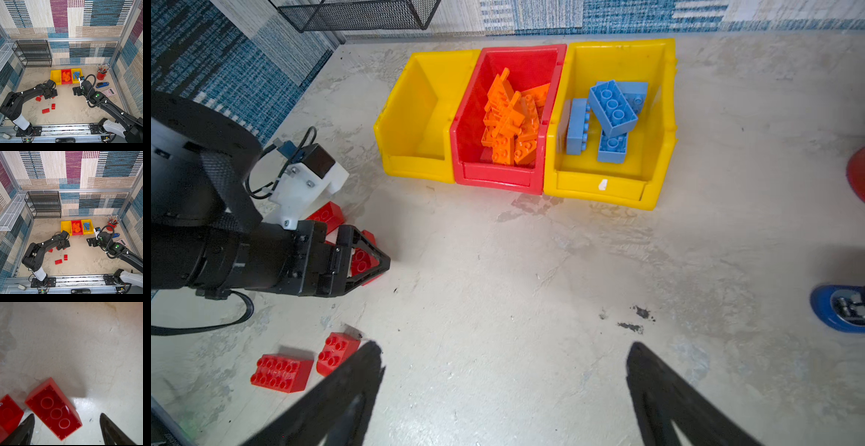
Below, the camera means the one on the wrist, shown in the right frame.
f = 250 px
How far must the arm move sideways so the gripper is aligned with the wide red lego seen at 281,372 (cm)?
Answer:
26.6 cm to the left, approximately.
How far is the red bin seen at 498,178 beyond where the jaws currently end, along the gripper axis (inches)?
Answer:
9.6 in or so.
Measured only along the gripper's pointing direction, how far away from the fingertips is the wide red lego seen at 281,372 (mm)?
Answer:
Roughly 134 mm ahead of the tips.
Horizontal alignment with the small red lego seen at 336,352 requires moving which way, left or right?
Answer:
That's left.
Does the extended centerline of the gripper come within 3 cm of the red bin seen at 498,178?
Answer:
yep
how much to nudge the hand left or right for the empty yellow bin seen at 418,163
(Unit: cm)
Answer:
11.6 cm to the left, more or less.
